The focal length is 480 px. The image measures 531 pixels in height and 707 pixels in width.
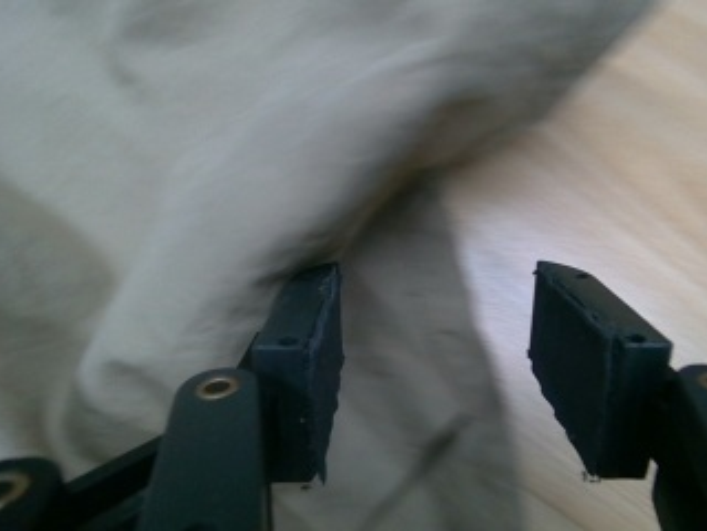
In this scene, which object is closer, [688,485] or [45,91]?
[688,485]

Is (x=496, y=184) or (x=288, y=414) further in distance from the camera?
(x=496, y=184)

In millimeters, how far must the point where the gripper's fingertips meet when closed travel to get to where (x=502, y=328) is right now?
30

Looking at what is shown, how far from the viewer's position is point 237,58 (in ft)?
0.534

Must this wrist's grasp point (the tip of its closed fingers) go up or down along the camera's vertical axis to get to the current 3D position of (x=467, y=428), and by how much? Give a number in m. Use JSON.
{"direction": "down", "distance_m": 0.035}

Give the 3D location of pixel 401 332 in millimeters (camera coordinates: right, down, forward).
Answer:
(13, 18, 128)

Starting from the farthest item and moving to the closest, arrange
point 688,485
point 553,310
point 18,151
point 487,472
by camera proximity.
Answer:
1. point 18,151
2. point 487,472
3. point 553,310
4. point 688,485

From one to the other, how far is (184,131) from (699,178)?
0.163 m

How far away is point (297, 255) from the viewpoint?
0.333 feet

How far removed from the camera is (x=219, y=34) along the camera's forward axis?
16.7 centimetres

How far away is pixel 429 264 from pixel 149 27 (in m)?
0.123

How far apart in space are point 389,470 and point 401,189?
77 mm

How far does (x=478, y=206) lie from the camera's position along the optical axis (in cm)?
14.2

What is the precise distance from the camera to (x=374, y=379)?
0.124m

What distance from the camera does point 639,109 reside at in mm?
156

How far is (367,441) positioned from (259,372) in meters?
0.056

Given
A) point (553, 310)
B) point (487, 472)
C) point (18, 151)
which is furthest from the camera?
point (18, 151)

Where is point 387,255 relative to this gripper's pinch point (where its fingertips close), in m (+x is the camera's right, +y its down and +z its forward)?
(-0.010, -0.009, 0.019)

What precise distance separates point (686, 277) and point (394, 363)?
0.091 m

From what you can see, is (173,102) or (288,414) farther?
(173,102)

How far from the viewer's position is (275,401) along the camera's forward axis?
7.3 cm

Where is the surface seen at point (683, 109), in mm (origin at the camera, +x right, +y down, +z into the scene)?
(115, -54, 156)

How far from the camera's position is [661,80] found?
16.1 centimetres

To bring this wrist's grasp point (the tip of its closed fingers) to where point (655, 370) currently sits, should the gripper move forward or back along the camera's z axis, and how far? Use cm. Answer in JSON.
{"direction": "back", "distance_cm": 4.5}

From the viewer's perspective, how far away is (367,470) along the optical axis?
11.5 centimetres

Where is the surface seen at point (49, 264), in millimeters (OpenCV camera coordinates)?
(-74, 0, 124)
